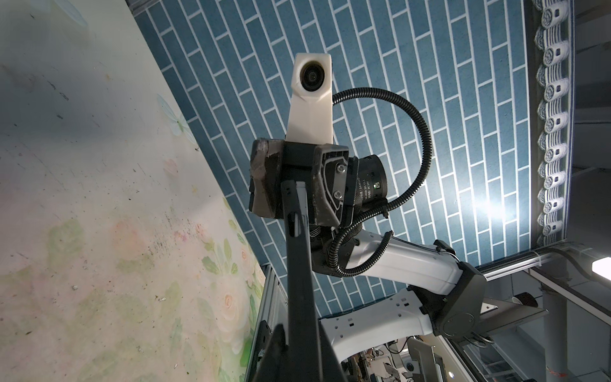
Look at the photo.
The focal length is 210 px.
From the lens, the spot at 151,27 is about 51.9 centimetres away.
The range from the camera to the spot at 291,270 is 9.0 centimetres.
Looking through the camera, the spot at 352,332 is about 38.7 centimetres away.
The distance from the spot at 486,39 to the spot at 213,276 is 79.9 centimetres.
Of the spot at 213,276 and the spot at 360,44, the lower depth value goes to the spot at 213,276.
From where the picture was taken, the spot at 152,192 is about 33.5 centimetres away.
